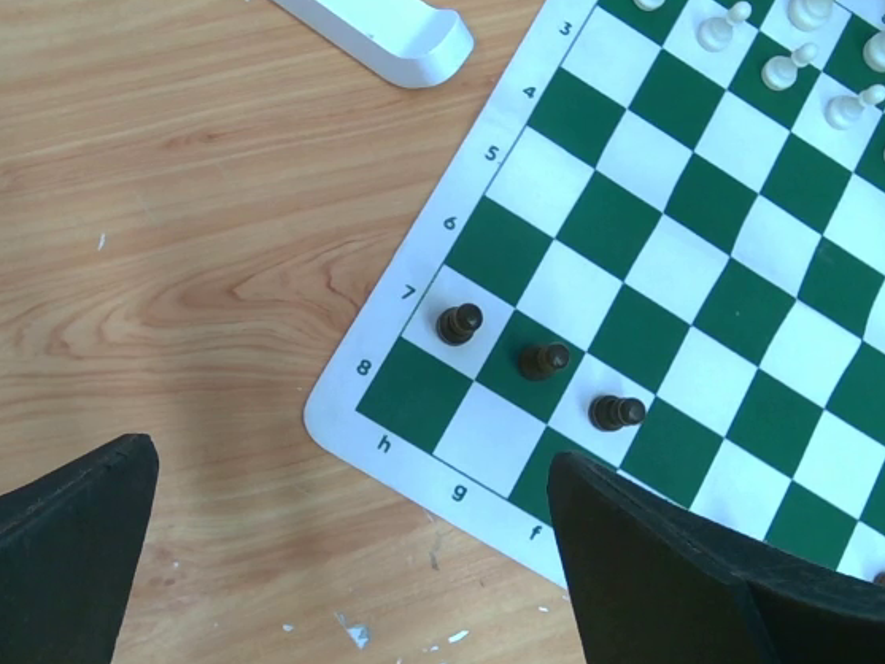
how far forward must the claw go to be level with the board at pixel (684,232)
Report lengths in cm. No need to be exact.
~17 centimeters.
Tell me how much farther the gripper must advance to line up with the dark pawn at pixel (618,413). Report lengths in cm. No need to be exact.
~9 centimeters.
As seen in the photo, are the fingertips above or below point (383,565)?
Above.
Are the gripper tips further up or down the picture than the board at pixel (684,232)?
Down.
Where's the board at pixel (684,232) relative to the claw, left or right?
Right.
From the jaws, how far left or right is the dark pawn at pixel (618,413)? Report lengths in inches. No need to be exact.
Right: 4 inches.
